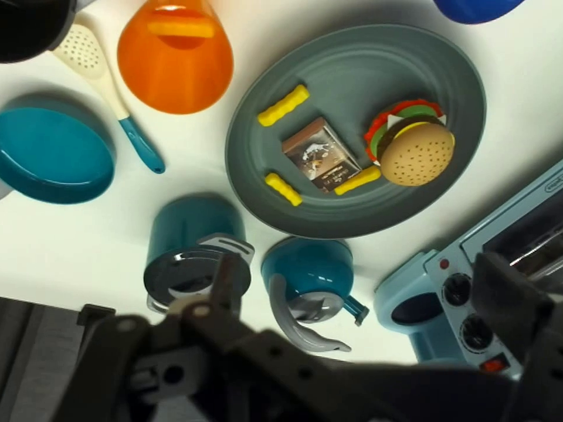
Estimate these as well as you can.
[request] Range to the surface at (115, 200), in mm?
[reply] Roughly 470 millimetres
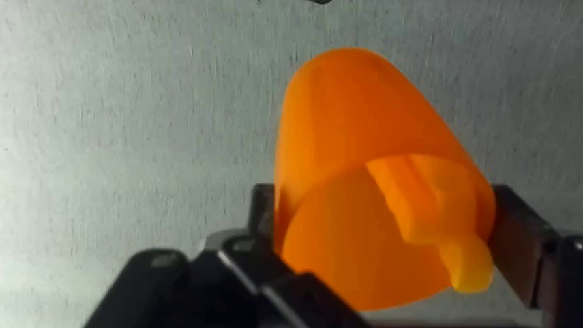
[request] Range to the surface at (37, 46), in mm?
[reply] Roughly 918 millimetres
